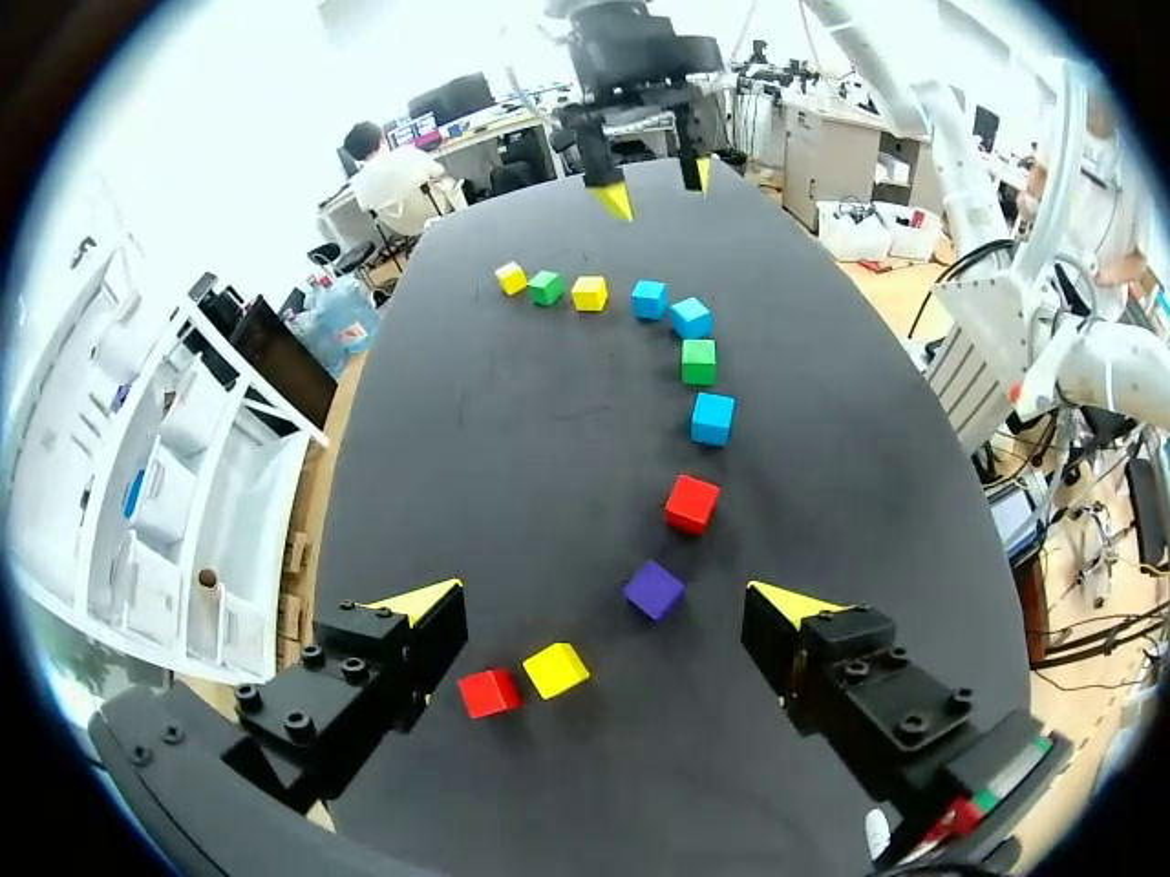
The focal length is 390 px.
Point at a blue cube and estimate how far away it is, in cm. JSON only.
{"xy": [713, 412], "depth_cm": 29.7}
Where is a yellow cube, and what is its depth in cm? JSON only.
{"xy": [554, 667], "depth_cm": 22.0}
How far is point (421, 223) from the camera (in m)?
1.732
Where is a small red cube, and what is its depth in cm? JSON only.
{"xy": [691, 497], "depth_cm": 26.4}
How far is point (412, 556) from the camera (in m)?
0.309
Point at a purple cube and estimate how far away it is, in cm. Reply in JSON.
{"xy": [651, 589], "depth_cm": 23.6}
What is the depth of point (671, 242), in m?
0.487
